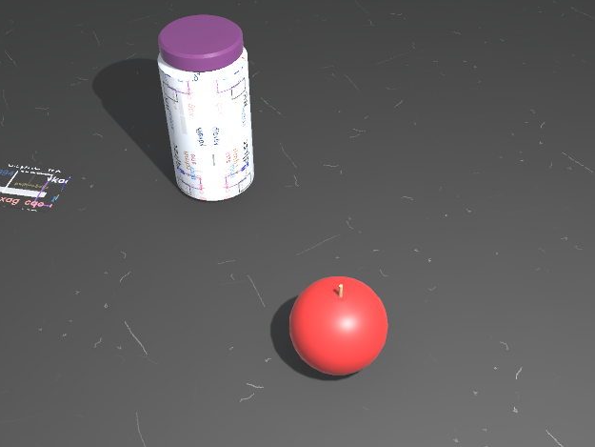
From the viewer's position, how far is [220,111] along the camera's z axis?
0.55 m

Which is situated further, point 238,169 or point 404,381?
point 238,169

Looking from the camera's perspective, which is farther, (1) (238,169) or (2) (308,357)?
(1) (238,169)

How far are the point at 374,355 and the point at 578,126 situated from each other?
1.241ft

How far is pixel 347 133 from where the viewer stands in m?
0.69

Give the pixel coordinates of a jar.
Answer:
(208,106)

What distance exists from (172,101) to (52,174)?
166 mm

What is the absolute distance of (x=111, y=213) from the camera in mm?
612

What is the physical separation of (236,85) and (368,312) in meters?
0.21

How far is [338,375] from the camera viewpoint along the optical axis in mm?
479

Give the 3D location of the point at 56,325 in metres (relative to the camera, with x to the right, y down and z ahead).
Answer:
(-0.179, 0.076, 0.525)

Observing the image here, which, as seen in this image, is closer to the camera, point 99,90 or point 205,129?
point 205,129

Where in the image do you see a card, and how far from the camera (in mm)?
(15, 186), 635 mm

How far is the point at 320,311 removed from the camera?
459mm

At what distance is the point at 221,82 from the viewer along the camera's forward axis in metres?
0.54

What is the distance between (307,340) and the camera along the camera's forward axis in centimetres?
46.1

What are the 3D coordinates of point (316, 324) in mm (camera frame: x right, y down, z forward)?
(12, 66, 457)

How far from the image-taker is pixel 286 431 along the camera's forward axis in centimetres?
46.2

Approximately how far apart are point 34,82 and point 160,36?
28.2 centimetres
